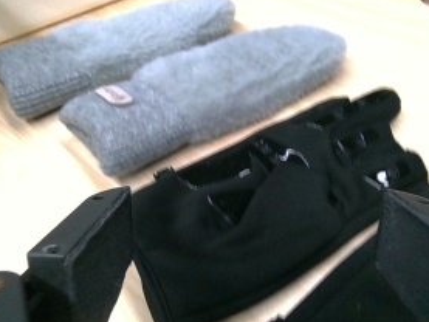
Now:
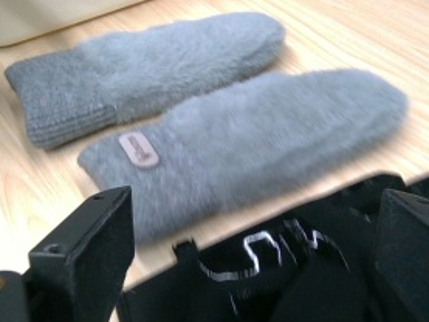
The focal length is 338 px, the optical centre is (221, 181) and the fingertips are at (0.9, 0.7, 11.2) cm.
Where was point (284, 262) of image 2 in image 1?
[254, 169]
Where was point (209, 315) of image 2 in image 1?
[191, 210]
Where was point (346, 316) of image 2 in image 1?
[313, 199]
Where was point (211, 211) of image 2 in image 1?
[184, 138]
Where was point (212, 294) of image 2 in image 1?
[192, 197]
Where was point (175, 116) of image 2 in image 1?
[144, 72]
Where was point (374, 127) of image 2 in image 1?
[318, 61]
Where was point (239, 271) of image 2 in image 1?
[215, 181]
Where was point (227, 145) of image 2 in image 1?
[192, 84]
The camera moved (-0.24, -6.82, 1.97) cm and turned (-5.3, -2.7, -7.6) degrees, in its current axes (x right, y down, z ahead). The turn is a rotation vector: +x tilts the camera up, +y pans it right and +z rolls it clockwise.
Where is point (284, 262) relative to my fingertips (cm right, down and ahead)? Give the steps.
Match in image 1: (254, 169)
Lens distortion: small
Corrected for the turn = (254, 169) rotated by (5.3, 2.7, 7.6) degrees = (274, 143)
Shift in y = 143 − 262 = -119 px
Pixels from centre = 143 − 181 = -38 px
Depth = (focal length × move down − pixels from centre × move ahead) ÷ shift = (338 × (-6.82) − (-38) × 1.97) ÷ (-119) = (-2305.16 − (-74.86)) ÷ (-119) = -2230.3 ÷ (-119) = 18.7 cm
Right of the camera = (x − centre x) × depth ÷ focal length = (284 − 221) × 18.7 ÷ 338 = 3.5 cm
Down from the camera = (y − centre y) × depth ÷ focal length = (262 − 181) × 18.7 ÷ 338 = 4.5 cm
Offset = (right, down, depth) − fingertips = (3.5, 4.5, 18.7) − (0.9, 0.7, 11.2) = (2.6, 3.8, 7.5) cm
Between the fingers? no
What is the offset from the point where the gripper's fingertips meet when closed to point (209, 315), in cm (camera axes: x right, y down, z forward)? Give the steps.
Match in image 1: (191, 210)
Lens distortion: small
Corrected for the turn = (191, 210) rotated by (5.3, 2.7, 7.6) degrees = (206, 176)
Shift in y = 176 − 315 = -139 px
Pixels from centre = 176 − 181 = -5 px
Depth = (focal length × move down − pixels from centre × move ahead) ÷ shift = (338 × (-6.82) − (-5) × 1.97) ÷ (-139) = (-2305.16 − (-9.85)) ÷ (-139) = -2295.31 ÷ (-139) = 16.5 cm
Right of the camera = (x − centre x) × depth ÷ focal length = (209 − 221) × 16.5 ÷ 338 = -0.6 cm
Down from the camera = (y − centre y) × depth ÷ focal length = (315 − 181) × 16.5 ÷ 338 = 6.5 cm
Offset = (right, down, depth) − fingertips = (-0.6, 6.5, 16.5) − (0.9, 0.7, 11.2) = (-1.5, 5.8, 5.3) cm
Between the fingers? no
